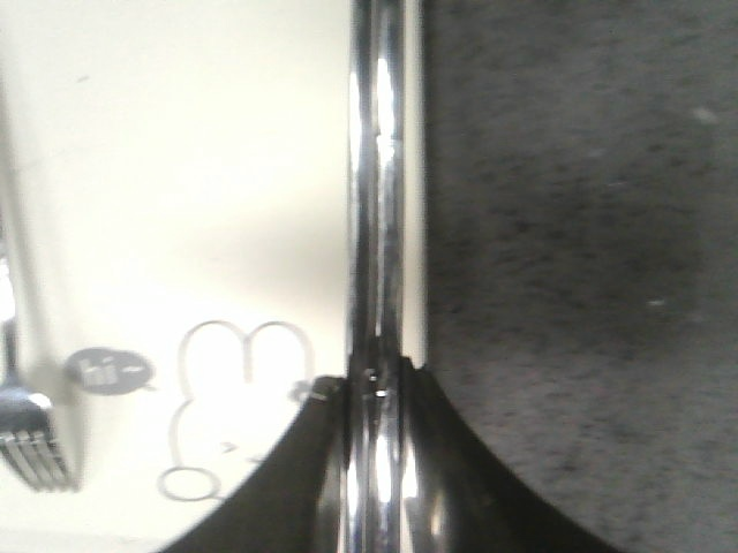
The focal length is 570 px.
Between the spot at (384, 309) and the spot at (142, 444), which is nearer the lens? Answer in JSON. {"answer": "spot at (384, 309)"}
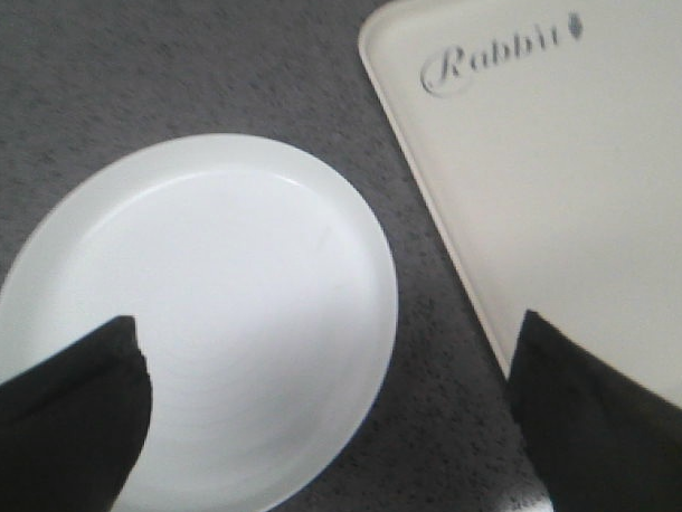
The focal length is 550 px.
Between the spot at (616, 189) and the spot at (366, 485), which is nearer the lens? Answer in JSON. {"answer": "spot at (366, 485)"}
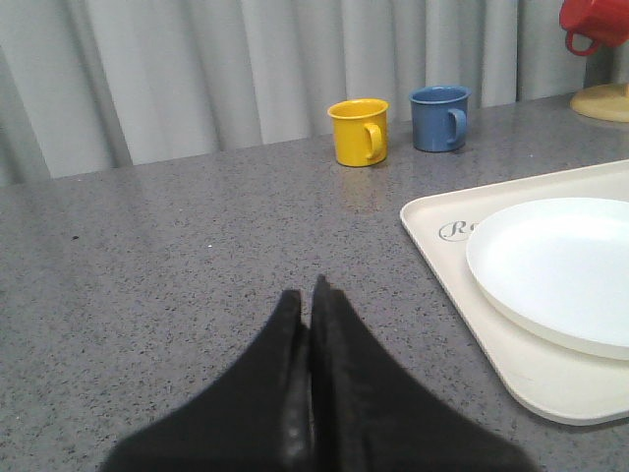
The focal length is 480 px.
Between the spot at (240, 134) and the spot at (425, 436), which is nearer the lens? Answer in JSON. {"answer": "spot at (425, 436)"}
